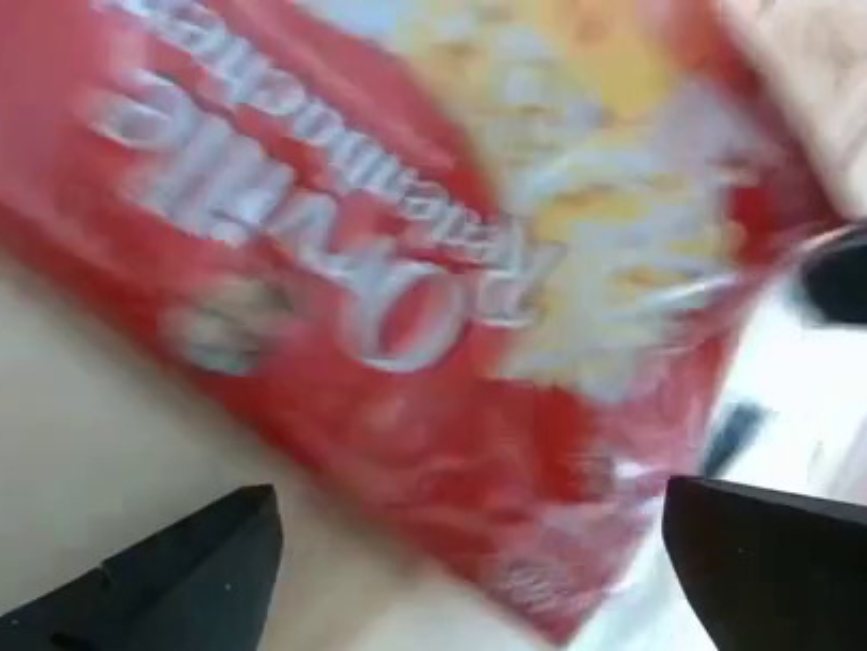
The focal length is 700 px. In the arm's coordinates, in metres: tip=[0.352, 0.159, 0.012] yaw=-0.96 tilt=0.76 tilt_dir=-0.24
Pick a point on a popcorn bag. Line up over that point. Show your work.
Popcorn bag: at (431, 215)
Going straight down, the gripper lands at: (426, 510)
Error right in the picture ≈ -0.005 m
Error up in the picture ≈ 0.049 m
Picture right, in the arm's axes = (cos(yaw), sin(yaw)) = (cos(-0.96), sin(-0.96)) = (0.574, -0.819)
Picture up, in the arm's axes = (-sin(yaw), cos(yaw)) = (0.819, 0.574)
Move = error right × picture right + error up × picture up = -0.005 × (0.574, -0.819) + 0.049 × (0.819, 0.574) = (0.037, 0.032) m
Target = tip + move = (0.352, 0.159) + (0.037, 0.032) = (0.389, 0.191) m
Distance to move = √(0.037² + 0.032²) = 0.049 m
Already lined up (within 0.02 m)? 0.049 ≥ 0.02, so no
